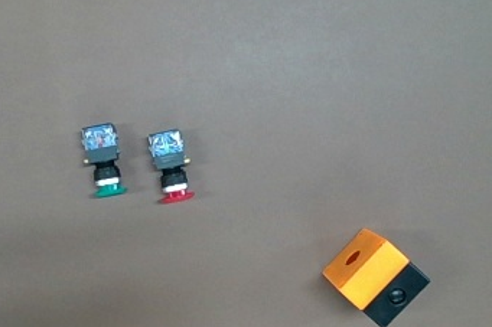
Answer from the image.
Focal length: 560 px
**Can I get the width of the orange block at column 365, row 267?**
6.9 centimeters

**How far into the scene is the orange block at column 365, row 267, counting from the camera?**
57.2 centimeters

